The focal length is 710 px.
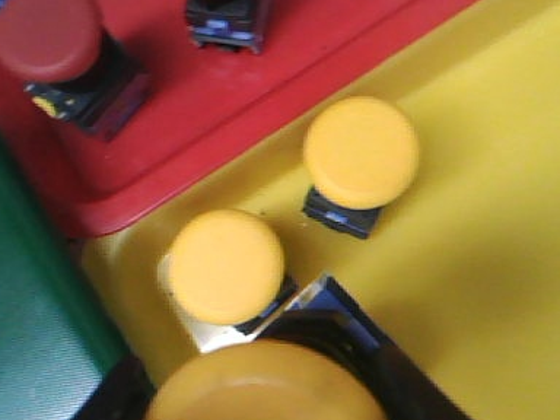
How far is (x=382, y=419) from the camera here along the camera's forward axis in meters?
0.093

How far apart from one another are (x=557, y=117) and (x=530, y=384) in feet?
0.367

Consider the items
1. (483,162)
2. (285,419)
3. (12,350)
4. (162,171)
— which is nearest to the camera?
(285,419)

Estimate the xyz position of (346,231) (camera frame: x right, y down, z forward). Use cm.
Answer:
(2.7, 0.9, 29.0)

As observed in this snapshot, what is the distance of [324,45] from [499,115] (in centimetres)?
8.2

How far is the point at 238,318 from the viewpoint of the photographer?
22.8 centimetres

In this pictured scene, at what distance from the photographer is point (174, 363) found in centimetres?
27.6

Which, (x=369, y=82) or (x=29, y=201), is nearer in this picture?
(x=29, y=201)

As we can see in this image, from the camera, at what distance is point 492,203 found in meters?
0.302

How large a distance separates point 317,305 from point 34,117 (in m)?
0.213

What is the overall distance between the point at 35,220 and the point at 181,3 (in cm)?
13.4

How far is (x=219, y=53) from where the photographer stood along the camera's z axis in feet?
1.060

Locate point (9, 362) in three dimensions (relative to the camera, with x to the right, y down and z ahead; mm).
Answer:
(-90, 51, 236)

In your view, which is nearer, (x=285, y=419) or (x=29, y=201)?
(x=285, y=419)

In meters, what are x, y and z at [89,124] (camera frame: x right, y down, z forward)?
(-0.078, -0.035, 0.291)

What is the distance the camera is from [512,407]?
0.937ft

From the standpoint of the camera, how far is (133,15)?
329 mm

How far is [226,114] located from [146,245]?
70mm

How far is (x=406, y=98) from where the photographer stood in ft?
1.027

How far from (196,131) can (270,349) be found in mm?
231

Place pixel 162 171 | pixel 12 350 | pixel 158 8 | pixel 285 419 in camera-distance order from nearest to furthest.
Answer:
1. pixel 285 419
2. pixel 12 350
3. pixel 162 171
4. pixel 158 8

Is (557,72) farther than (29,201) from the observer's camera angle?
Yes

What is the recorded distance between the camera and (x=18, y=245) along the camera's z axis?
24.3cm
